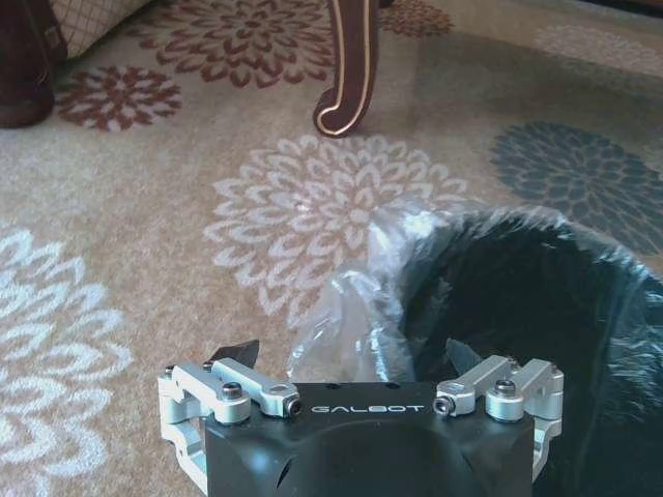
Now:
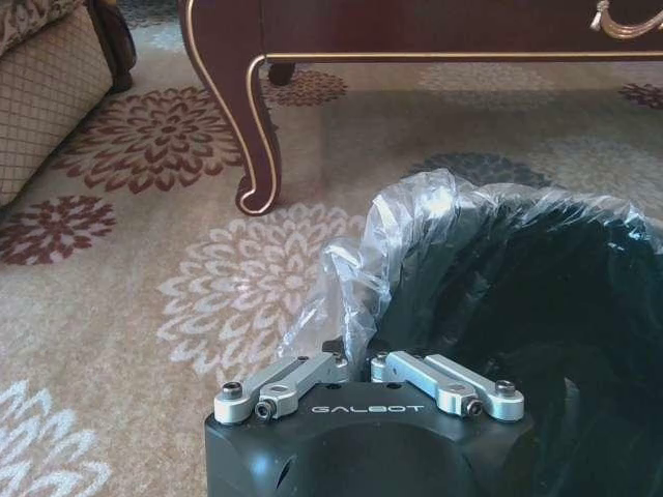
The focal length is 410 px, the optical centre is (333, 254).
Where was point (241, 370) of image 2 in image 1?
[287, 293]
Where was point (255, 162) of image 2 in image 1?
[347, 77]
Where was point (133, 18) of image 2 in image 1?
out of view
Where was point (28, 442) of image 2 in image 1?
[54, 306]
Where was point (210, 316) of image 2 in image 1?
[263, 228]
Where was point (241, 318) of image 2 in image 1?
[296, 239]
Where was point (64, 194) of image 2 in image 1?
[133, 64]
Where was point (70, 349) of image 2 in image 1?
[112, 224]
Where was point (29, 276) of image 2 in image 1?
[83, 139]
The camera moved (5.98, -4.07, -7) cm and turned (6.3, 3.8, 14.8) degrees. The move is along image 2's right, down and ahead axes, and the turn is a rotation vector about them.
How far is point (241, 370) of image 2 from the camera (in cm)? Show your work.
Same point in image 1: (287, 293)
Lens distortion: small
With the camera's turn undone = (287, 293) rotated by (-6.3, -3.8, -14.8) degrees = (276, 354)
Shift in x = 276 - 241 = 35 px
Pixels from centre = 276 - 333 = -57 px
Depth = (focal length * move right - pixels from centre * move ahead) / shift = (410 * 5.98 - (-57) * (-7)) / 35 = (2451.8 - 399) / 35 = 2052.8 / 35 = 58.7 cm
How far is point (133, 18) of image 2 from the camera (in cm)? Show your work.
Same point in image 1: out of view, so can't triangulate
Depth ~ 191.1 cm
